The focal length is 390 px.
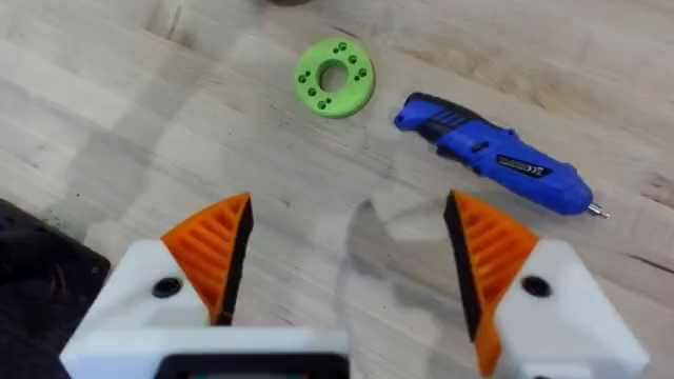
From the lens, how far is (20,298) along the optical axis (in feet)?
1.63

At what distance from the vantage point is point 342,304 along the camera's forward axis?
438 millimetres

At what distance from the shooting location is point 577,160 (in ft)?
1.31

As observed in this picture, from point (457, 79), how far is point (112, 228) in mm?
465

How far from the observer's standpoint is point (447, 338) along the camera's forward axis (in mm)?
416

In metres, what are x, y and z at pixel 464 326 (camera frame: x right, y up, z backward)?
(0.132, -0.154, -0.414)

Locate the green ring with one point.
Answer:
(334, 76)

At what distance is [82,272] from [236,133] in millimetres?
269

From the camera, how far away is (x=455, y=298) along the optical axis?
0.42 metres

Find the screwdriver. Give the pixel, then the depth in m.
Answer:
(495,157), 0.371 m

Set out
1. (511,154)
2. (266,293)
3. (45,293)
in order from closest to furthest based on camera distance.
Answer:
(511,154), (266,293), (45,293)

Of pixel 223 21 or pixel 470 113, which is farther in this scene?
pixel 223 21

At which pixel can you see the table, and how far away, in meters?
(127, 126), 0.498 meters

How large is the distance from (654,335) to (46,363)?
0.70m

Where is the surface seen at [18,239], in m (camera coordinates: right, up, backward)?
(-0.386, -0.066, -0.460)

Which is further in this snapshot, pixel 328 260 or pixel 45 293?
pixel 45 293

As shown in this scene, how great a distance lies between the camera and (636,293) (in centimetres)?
38.4

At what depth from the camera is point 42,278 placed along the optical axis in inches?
19.51

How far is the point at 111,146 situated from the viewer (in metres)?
0.50

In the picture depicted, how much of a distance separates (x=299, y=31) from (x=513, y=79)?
24.9cm
